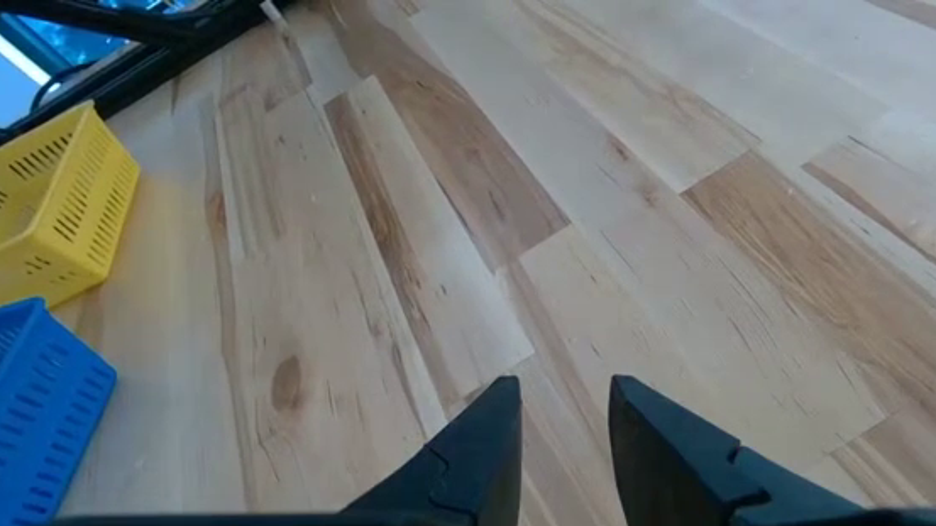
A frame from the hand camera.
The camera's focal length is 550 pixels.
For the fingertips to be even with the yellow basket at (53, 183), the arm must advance 26 cm.
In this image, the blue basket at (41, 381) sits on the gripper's left.
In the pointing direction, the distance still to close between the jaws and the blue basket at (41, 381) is 14 cm.
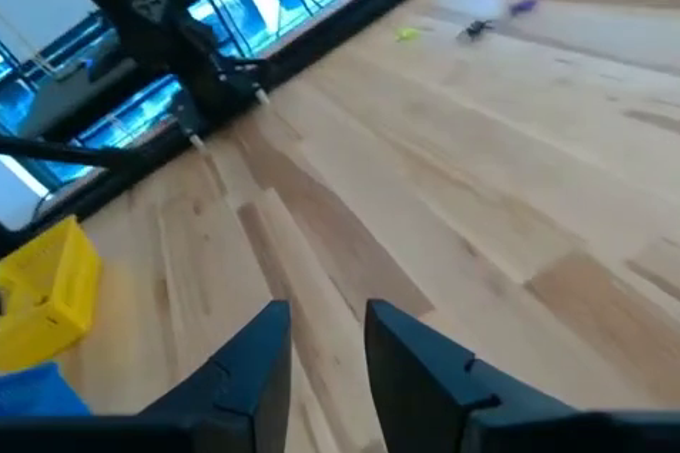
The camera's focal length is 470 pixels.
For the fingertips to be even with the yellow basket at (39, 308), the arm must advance 26 cm.
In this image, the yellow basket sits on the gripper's left.
